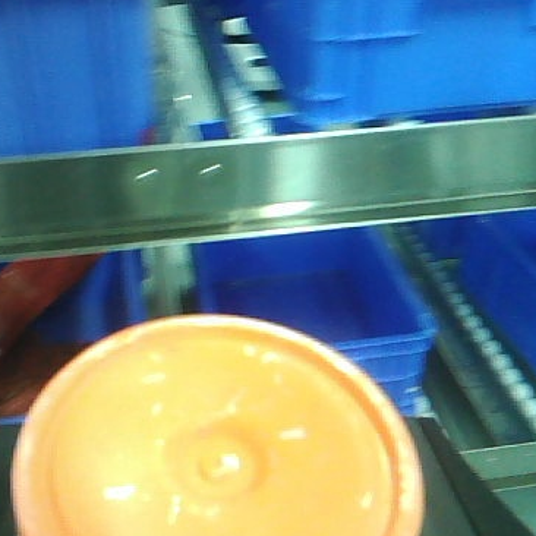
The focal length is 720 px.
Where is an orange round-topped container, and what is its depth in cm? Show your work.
Position in the image: (217, 454)
Edge pixels: (12, 479), (422, 479)
Size in the image = 422 − 12 = 410 px
True size ≈ 4.8 cm
Distance from the camera = focal length × true size ÷ size in the image = 720 × 4.8 ÷ 410 = 8.4 cm
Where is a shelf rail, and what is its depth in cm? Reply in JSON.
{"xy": [214, 191], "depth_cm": 63.8}
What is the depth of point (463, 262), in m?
1.26
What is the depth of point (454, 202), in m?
0.66
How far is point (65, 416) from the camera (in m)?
0.09
